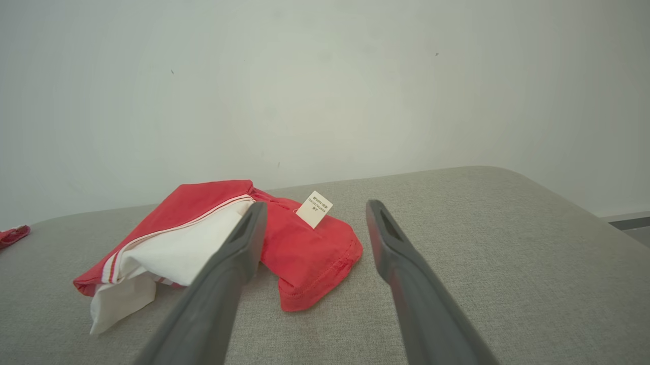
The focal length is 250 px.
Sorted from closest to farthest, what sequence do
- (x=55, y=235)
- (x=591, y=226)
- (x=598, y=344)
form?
(x=598, y=344) < (x=591, y=226) < (x=55, y=235)

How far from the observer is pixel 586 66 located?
1.679 feet

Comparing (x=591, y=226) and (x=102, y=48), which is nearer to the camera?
(x=591, y=226)

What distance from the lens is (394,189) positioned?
40.5 centimetres

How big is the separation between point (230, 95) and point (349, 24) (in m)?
0.295

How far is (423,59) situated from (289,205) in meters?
0.458

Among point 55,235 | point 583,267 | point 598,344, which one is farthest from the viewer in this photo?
point 55,235

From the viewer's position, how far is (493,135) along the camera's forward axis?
1.913ft

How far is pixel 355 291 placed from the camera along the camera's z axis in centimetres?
23.4

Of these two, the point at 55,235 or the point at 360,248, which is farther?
the point at 55,235

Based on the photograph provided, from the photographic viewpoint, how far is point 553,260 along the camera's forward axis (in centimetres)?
24.0

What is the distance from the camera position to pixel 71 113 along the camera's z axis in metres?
0.581

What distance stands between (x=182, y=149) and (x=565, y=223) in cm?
74.1

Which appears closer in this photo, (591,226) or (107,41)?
(591,226)

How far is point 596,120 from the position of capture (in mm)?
559

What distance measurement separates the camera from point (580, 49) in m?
0.499

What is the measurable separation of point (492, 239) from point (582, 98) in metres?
0.556

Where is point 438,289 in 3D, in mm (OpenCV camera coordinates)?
(32, 25, 70)

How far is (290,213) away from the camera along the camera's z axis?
265mm

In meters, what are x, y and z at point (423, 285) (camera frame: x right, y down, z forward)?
(0.028, 0.024, 0.071)

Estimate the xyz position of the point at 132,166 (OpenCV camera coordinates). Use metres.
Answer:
(-0.506, -0.094, 0.638)

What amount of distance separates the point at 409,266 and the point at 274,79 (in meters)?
0.565

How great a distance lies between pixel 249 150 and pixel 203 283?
58.7 cm
